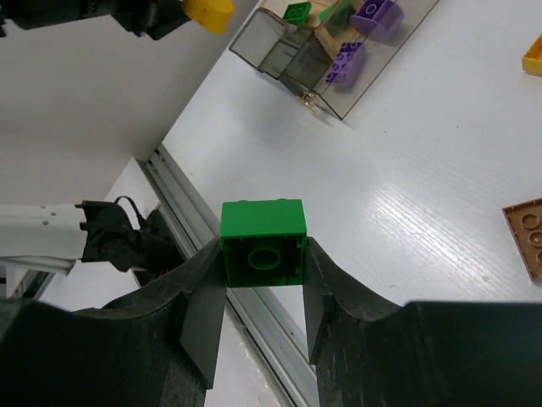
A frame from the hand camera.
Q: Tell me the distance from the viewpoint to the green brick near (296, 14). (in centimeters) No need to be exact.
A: 53 centimeters.
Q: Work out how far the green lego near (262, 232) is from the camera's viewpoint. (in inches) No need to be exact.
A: 5 inches.
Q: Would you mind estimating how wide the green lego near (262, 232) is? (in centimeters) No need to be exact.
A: 3 centimeters.
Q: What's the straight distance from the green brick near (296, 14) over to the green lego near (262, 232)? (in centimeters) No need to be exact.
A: 51 centimeters.
